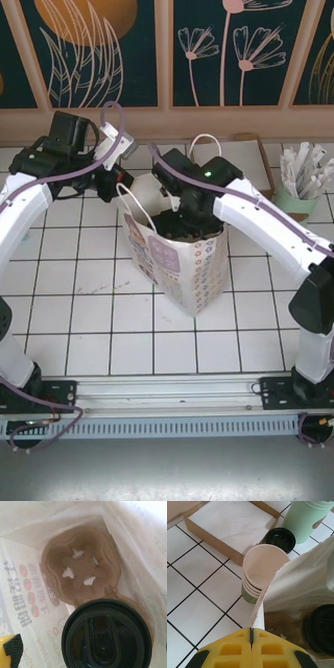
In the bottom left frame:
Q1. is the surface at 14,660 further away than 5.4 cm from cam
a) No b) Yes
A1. b

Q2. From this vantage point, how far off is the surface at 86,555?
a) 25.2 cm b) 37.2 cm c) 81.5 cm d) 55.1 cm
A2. a

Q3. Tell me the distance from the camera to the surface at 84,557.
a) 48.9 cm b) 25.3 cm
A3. b

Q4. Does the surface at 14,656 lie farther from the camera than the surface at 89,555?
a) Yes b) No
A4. b

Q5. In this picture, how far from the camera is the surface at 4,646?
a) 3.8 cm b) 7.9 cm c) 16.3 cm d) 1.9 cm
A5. b

